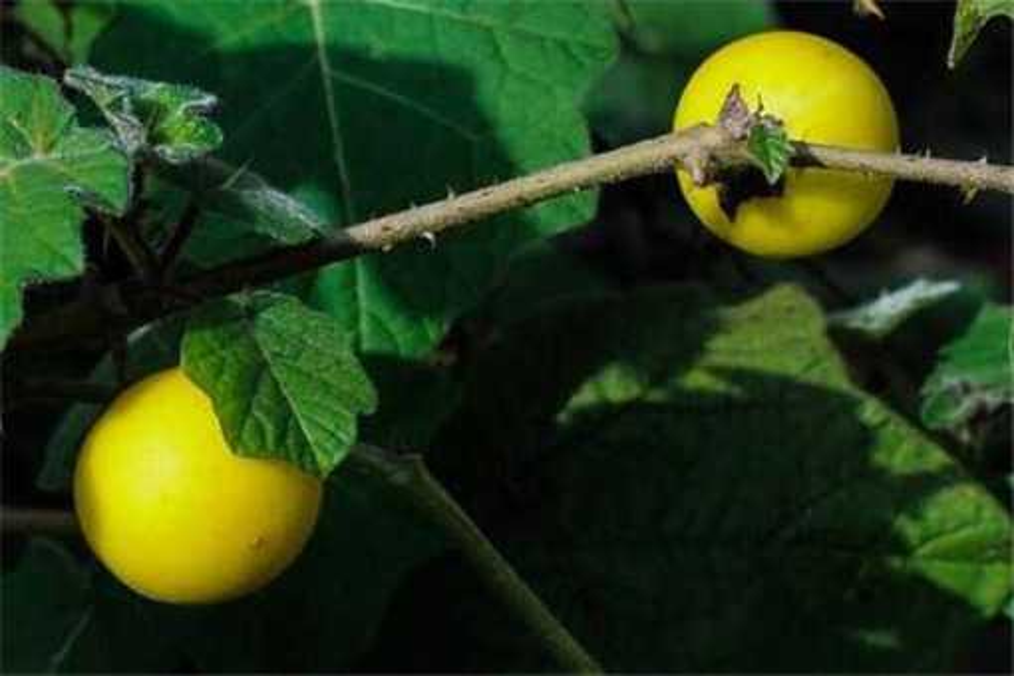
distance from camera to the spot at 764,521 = 0.517 m
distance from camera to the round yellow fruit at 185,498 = 0.390 m
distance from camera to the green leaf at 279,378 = 0.393 m
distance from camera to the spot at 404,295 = 0.463 m
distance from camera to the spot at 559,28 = 0.482 m
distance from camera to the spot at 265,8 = 0.478 m
